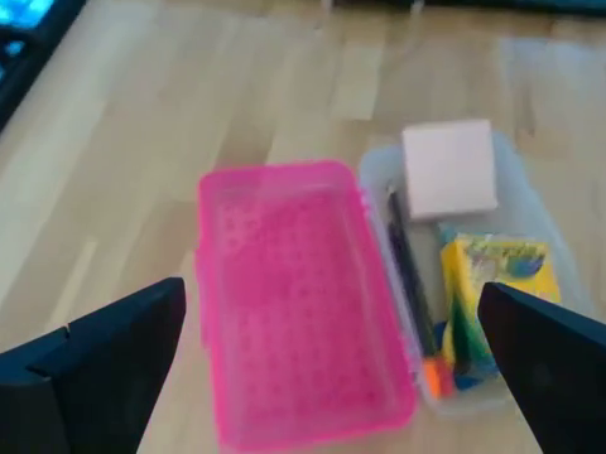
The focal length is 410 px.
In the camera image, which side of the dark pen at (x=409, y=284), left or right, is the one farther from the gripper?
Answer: Right.
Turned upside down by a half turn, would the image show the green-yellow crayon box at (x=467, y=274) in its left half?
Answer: Yes.
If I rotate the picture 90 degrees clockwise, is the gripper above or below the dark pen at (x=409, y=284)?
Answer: Above.
